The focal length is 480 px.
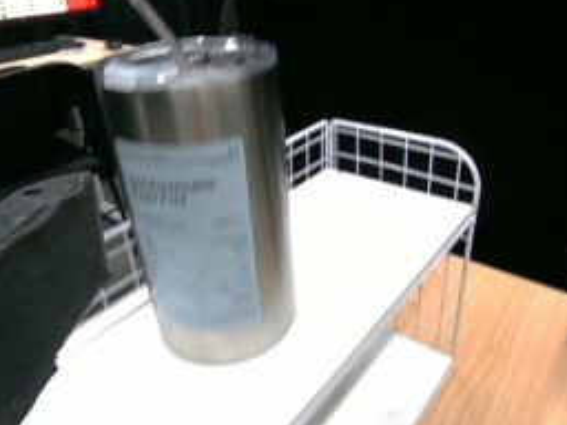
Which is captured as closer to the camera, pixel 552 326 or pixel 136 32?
pixel 552 326

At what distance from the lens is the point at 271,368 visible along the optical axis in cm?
27.0

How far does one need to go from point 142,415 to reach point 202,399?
31mm

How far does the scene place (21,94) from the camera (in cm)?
149.3

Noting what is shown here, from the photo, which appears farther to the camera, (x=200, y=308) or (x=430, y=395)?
(x=430, y=395)

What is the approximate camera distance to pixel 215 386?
0.863ft

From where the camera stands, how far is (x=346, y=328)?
0.957 feet

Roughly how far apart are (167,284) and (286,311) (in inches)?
2.87

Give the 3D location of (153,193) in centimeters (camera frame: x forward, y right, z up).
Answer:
(22.6, -6.0, 0.9)

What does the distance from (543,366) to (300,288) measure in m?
0.34

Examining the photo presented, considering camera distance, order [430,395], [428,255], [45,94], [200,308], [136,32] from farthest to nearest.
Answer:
[136,32]
[45,94]
[430,395]
[428,255]
[200,308]

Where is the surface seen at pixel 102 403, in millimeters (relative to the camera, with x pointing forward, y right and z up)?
(261, -95, -101)

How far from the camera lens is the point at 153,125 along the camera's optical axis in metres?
0.21

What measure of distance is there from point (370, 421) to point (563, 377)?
0.22 m

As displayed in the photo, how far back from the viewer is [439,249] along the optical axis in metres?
0.36

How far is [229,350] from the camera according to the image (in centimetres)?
27.0

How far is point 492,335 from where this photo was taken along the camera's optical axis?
0.55m

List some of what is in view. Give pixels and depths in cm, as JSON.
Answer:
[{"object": "tumbler", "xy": [209, 200], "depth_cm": 22.5}]
